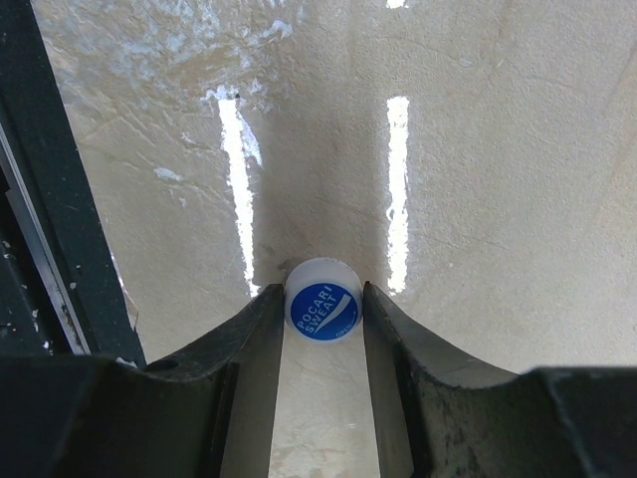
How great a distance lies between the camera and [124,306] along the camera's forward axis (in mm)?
160

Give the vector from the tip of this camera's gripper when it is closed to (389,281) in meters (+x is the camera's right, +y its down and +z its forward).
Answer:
(0.026, -0.004, 0.006)

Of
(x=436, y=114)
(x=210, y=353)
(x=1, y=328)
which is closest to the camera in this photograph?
(x=210, y=353)

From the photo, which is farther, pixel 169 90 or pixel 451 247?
pixel 451 247

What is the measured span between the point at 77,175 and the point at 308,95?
0.09 meters

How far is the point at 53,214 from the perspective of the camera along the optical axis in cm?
14.3

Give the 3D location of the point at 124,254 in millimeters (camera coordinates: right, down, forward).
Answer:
(-77, 4, 149)

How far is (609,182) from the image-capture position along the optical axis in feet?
0.46

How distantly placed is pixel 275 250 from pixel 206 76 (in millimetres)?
64

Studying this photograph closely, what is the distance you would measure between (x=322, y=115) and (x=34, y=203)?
0.360ft

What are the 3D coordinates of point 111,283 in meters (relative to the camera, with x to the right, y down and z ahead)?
(-0.086, 0.015, 0.156)

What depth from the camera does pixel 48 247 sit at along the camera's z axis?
0.15 metres

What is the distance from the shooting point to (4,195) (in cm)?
13.9

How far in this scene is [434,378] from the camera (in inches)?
2.33

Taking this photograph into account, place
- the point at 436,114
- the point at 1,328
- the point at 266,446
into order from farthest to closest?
the point at 1,328, the point at 436,114, the point at 266,446

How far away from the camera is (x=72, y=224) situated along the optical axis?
0.477 feet

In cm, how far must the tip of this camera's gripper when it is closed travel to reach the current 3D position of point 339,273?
1.2

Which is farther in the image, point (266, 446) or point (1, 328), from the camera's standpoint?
point (1, 328)

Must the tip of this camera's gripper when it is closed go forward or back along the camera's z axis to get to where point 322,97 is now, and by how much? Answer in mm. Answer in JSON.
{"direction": "back", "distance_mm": 22}

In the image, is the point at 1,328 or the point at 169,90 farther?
the point at 1,328

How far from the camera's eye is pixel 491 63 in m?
0.12

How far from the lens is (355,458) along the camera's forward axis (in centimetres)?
19.5

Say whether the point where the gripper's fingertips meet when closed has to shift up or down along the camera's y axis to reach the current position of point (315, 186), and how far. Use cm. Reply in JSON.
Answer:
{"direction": "up", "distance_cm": 3.9}

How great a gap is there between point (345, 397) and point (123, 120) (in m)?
0.14

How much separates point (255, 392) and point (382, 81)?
0.10m

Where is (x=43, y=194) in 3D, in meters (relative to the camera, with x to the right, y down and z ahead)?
(-0.102, -0.018, 0.140)

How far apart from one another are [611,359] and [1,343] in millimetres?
262
